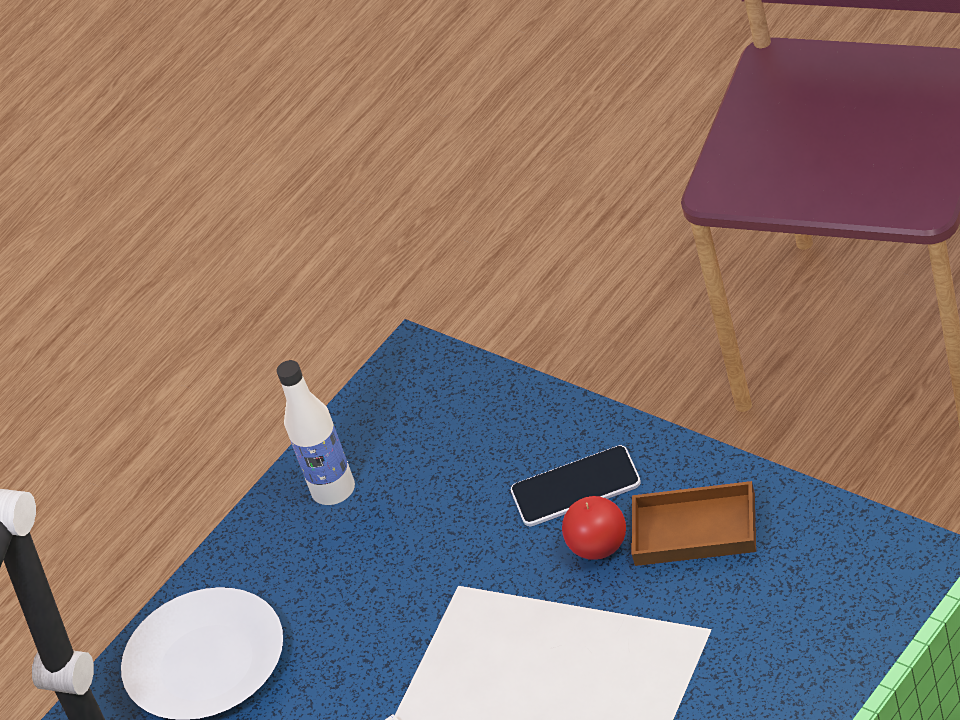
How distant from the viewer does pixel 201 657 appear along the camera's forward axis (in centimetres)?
422.6

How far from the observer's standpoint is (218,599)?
427.0cm

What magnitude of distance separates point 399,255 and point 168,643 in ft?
5.763

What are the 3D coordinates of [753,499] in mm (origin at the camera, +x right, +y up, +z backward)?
(346, -176, -4193)

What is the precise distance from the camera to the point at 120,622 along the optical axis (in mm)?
5435

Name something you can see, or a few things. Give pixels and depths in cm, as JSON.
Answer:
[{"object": "plate", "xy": [202, 653], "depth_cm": 423.0}, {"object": "bottle", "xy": [314, 439], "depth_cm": 428.0}]

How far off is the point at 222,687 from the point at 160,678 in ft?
0.290

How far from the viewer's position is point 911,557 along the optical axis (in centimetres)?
408.8

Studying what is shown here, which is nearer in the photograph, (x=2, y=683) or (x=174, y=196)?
(x=2, y=683)

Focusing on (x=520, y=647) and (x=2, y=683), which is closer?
(x=520, y=647)

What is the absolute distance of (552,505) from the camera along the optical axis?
426.9cm

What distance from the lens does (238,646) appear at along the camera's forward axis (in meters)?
4.225

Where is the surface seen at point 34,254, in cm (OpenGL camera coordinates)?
(-82.2, 19.5, -612.3)

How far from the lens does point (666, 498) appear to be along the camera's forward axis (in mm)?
4225

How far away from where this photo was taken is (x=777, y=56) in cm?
534.4

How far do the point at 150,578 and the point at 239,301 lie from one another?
63.9 cm

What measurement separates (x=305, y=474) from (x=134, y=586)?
121.5 centimetres
